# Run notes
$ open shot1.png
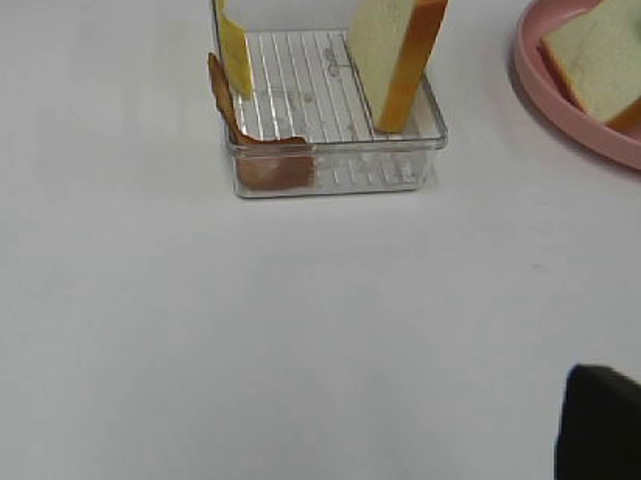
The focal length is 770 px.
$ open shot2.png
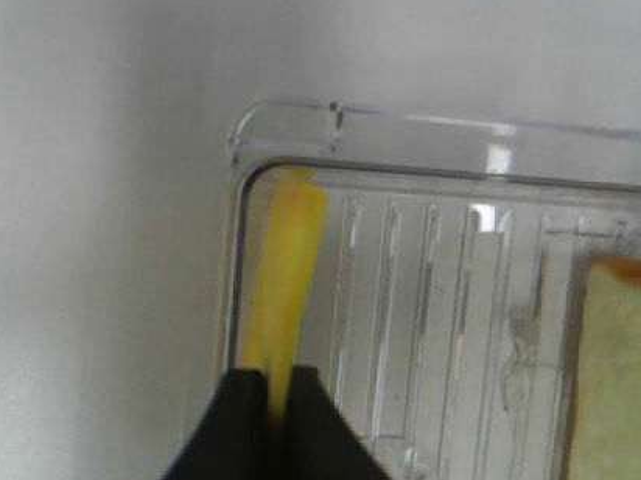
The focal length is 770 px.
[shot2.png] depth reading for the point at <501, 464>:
22.3 centimeters.
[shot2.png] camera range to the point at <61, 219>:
18.2 centimeters.
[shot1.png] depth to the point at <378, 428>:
39.1 centimeters.
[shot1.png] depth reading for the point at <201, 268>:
44.2 centimeters.
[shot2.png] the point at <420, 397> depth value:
21.4 centimeters.
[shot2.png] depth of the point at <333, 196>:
20.0 centimeters.
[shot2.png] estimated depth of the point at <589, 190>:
21.9 centimeters.
